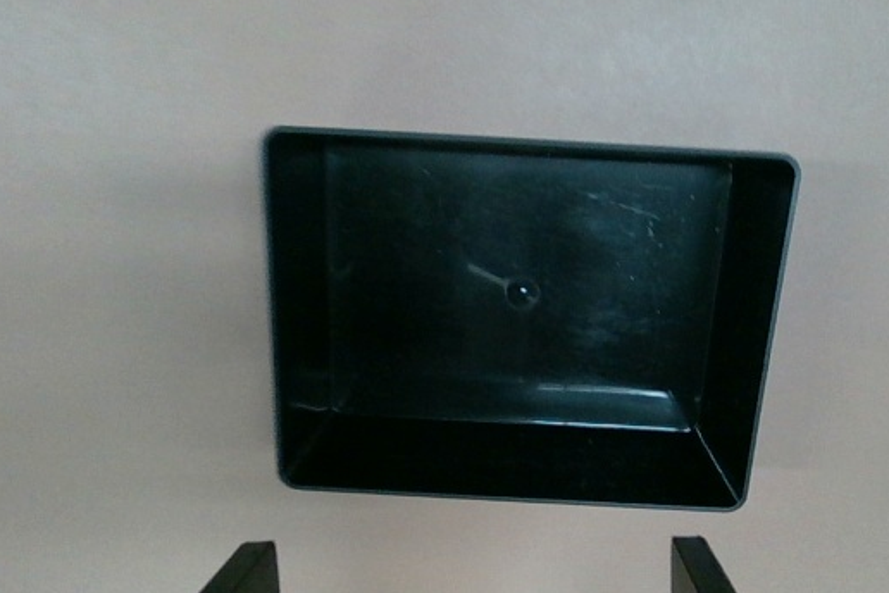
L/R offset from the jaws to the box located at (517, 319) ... 13 millimeters right
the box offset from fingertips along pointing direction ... 367 millimeters
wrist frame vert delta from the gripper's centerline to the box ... 7 millimeters up
